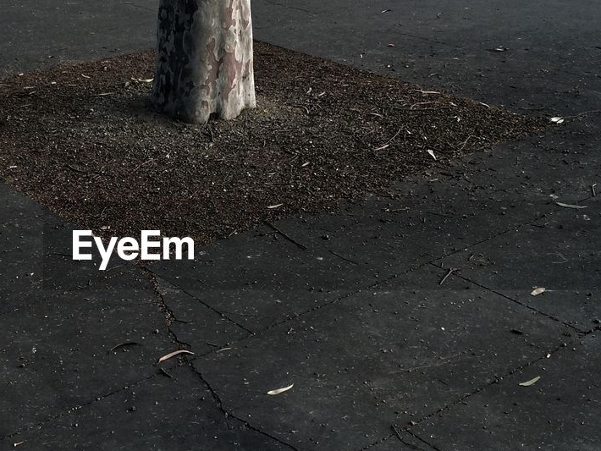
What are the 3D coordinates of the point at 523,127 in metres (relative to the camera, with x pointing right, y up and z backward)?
(1.68, 0.74, -7.76)

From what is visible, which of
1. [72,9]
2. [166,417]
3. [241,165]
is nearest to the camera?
[166,417]

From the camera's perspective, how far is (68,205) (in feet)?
20.1

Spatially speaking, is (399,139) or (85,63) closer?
(399,139)

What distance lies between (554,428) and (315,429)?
3.33 ft

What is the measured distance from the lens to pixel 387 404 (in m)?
4.43

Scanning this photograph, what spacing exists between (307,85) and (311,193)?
2216mm

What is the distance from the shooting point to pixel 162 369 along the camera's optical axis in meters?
4.57

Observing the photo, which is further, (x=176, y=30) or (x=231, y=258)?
(x=176, y=30)

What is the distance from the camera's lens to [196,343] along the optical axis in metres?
4.79

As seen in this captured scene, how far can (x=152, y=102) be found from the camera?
24.9ft

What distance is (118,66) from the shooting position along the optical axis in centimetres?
872

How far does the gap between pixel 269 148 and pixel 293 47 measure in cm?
273

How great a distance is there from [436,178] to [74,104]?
2.90m

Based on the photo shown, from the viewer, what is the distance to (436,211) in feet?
20.8

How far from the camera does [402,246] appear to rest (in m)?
5.86

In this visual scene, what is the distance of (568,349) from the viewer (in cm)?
493

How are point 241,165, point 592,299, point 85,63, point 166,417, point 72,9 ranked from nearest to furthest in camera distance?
point 166,417
point 592,299
point 241,165
point 85,63
point 72,9

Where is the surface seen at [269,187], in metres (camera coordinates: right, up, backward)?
(-0.20, 0.25, -6.48)

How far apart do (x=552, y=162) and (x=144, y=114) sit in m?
2.97

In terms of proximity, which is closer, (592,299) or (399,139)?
(592,299)

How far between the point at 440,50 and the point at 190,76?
10.5ft

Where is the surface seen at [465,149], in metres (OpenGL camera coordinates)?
(1.17, 0.54, -7.31)
